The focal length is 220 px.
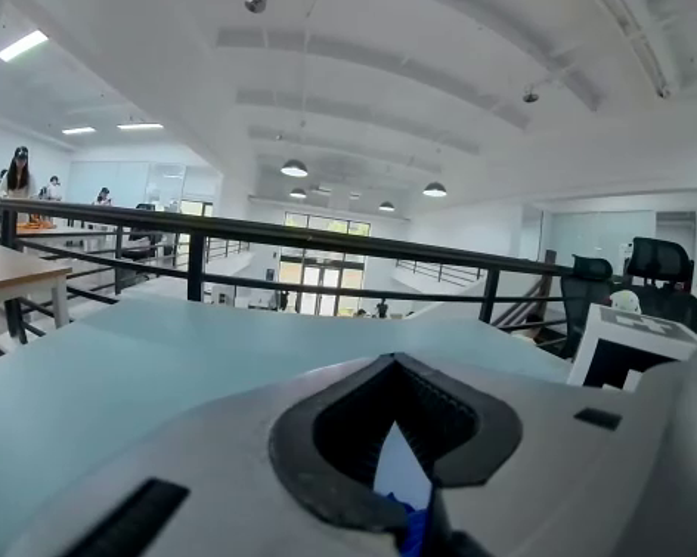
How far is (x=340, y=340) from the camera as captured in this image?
55.8 centimetres

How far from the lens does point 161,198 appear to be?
3.885 m

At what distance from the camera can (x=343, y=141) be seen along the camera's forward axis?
4.834 m

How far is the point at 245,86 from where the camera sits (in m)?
3.058

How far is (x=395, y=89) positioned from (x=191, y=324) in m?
4.442

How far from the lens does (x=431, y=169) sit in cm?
547.5

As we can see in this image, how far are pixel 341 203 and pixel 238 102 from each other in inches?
138.01

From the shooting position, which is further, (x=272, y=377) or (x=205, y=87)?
(x=205, y=87)

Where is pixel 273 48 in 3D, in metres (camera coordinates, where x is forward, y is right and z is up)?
(2.121, -1.102, 3.374)

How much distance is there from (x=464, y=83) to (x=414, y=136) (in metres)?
1.699

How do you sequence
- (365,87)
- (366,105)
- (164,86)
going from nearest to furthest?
(164,86) → (365,87) → (366,105)

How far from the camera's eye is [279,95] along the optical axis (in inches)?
133.23

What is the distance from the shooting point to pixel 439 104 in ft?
10.461

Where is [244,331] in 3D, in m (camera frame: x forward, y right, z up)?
(0.511, -0.253, -0.135)

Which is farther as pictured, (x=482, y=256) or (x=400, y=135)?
(x=400, y=135)

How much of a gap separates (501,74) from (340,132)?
11.500 ft

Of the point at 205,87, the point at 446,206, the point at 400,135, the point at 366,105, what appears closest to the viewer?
the point at 205,87

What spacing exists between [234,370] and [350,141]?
5695 millimetres

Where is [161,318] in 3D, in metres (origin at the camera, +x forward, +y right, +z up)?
(0.450, -0.459, -0.113)

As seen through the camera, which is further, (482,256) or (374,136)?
(374,136)

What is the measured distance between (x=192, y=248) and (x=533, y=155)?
580.7 centimetres

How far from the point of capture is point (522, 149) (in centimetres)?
363.6

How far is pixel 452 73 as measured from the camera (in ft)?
7.954
